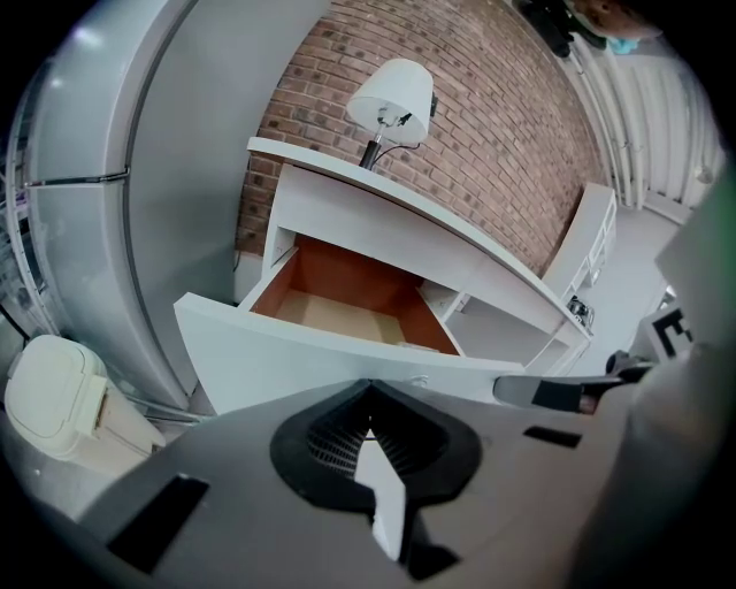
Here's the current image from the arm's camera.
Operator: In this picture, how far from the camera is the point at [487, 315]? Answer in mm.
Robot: 752 millimeters.
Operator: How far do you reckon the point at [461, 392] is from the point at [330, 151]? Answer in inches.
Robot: 32.3 inches.
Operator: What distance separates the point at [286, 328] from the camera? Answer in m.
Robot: 0.100 meters.
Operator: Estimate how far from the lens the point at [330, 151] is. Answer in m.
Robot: 0.576 meters.
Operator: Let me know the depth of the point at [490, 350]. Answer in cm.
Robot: 68.1 centimeters.
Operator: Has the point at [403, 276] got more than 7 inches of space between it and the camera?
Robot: Yes.
